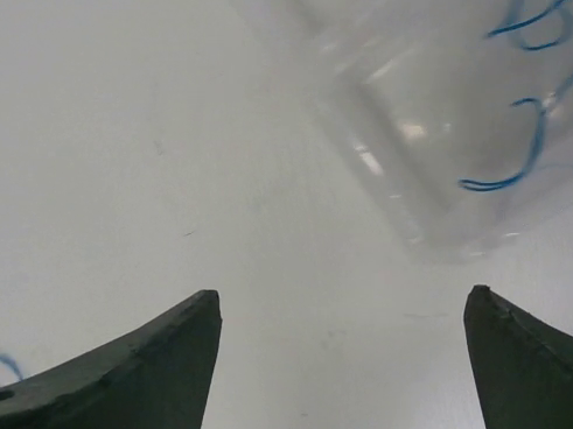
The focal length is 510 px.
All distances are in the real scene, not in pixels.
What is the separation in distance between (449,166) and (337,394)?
0.206 meters

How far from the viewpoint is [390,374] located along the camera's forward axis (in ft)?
1.215

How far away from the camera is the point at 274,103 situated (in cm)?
34.1

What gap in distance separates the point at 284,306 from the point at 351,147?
137mm

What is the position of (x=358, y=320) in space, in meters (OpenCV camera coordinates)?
(0.054, 0.078, 0.367)

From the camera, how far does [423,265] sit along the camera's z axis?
0.333 meters

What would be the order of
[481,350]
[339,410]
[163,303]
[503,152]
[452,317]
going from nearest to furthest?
[481,350], [503,152], [452,317], [339,410], [163,303]

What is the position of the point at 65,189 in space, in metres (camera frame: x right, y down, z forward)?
(-0.180, -0.020, 0.439)

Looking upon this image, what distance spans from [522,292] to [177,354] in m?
0.266

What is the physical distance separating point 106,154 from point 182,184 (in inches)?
2.69

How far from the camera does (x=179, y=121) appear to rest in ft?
1.232

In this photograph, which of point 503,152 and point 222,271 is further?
point 222,271

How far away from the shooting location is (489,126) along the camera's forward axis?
0.942 ft

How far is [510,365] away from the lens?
10.2 centimetres

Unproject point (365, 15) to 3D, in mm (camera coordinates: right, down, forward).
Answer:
(47, -117, 299)

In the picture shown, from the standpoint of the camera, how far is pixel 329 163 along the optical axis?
338 millimetres

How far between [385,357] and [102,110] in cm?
28.2

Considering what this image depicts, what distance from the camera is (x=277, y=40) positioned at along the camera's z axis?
326 millimetres

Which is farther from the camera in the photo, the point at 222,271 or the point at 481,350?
the point at 222,271

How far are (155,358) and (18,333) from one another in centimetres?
49.7

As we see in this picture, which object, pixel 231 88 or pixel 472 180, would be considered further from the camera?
pixel 231 88

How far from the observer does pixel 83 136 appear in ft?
1.361

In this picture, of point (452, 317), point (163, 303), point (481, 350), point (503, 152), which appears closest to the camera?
point (481, 350)
